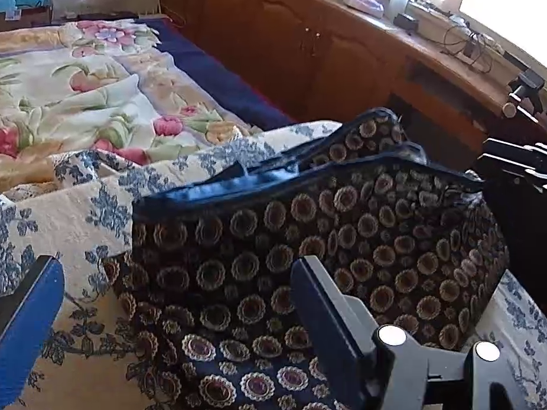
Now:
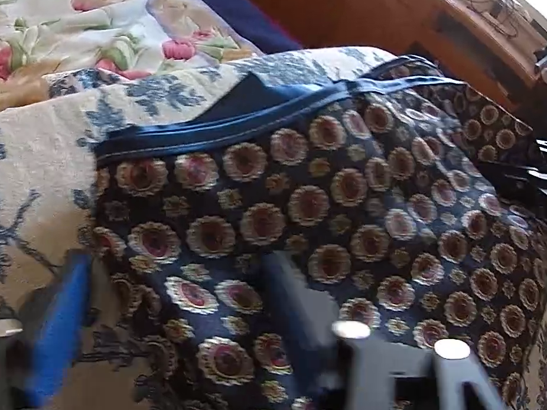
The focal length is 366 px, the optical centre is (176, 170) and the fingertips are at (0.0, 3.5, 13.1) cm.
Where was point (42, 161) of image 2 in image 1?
[63, 233]
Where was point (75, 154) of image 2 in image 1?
[86, 228]
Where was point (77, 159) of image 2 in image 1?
[87, 231]
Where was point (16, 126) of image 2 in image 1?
[42, 209]
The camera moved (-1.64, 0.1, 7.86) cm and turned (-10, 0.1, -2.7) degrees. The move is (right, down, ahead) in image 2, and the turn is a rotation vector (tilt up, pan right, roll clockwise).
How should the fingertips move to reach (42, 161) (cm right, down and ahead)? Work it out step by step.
Same point in image 1: (63, 233)
Lens distortion: small
Corrected for the turn = (63, 233) rotated by (10, -0.1, 2.7) degrees = (62, 163)
Parallax in x = 62 - 42 = 20 px
Pixels from centre = 62 - 176 = -114 px
Depth = (focal length * move right - pixels from centre * move ahead) / parallax = (366 * (-1.64) - (-114) * 7.86) / 20 = (-600.24 - (-896.04)) / 20 = 295.8 / 20 = 14.8 cm
Right of the camera: about -5.7 cm
Down from the camera: about -0.4 cm
Offset = (right, down, depth) - fingertips = (-5.7, -0.4, 14.8) - (0.0, 3.5, 13.1) = (-5.7, -3.9, 1.7) cm
Between the fingers? no
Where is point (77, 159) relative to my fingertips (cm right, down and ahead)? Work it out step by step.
Same point in image 1: (87, 231)
Lens distortion: small
Corrected for the turn = (87, 231) rotated by (10, -0.1, 2.7) degrees = (86, 162)
Parallax in x = 86 - 77 = 9 px, too small to triangulate
Estimated depth: about 15.7 cm
Right of the camera: about -4.4 cm
Down from the camera: about -0.5 cm
Offset = (right, down, depth) - fingertips = (-4.4, -0.5, 15.7) - (0.0, 3.5, 13.1) = (-4.4, -4.0, 2.6) cm
Between the fingers? no
